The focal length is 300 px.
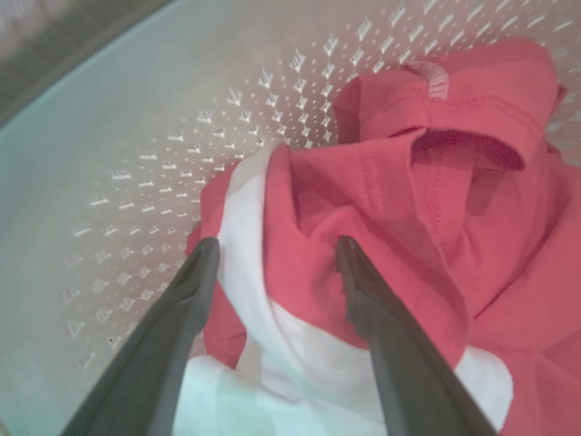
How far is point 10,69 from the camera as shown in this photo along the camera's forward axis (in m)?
0.235

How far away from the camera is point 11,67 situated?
23.5 cm

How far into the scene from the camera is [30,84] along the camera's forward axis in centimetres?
23.5

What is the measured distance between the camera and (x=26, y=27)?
0.234 m

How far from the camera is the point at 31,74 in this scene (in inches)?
9.24

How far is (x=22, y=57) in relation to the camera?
23.5 cm

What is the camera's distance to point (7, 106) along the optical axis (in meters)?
0.234
